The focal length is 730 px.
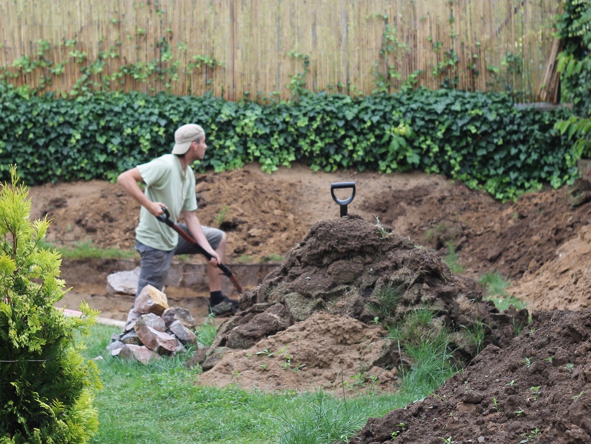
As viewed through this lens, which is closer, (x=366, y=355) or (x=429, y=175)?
(x=366, y=355)

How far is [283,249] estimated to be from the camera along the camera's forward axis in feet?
32.7

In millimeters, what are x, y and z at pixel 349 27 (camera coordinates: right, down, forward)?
(851, -3066, 11503)

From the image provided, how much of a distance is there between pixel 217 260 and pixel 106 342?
1.69 m

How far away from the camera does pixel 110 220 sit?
426 inches

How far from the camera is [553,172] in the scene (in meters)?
10.6

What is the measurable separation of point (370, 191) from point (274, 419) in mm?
6913

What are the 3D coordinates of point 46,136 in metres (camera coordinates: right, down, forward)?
(-3.95, -1.35, 11.59)

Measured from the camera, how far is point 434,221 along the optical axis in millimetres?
10024

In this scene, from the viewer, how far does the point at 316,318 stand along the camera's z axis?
5.49 meters

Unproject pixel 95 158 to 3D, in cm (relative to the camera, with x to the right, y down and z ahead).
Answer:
(-314, -99, 1147)

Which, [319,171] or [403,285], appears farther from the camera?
[319,171]

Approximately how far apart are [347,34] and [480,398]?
29.2 ft

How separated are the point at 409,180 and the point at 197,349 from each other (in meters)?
5.93

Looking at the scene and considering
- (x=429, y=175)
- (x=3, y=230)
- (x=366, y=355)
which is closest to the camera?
(x=3, y=230)

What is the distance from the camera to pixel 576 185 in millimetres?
9131

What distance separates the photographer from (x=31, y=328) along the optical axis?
377cm

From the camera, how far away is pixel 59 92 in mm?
11947

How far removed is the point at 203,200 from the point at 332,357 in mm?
5971

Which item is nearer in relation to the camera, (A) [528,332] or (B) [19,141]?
(A) [528,332]

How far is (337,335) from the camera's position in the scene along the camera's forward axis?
532cm

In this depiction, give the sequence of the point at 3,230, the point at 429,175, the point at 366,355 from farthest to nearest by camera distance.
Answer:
the point at 429,175, the point at 366,355, the point at 3,230

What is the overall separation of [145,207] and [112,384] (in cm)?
226
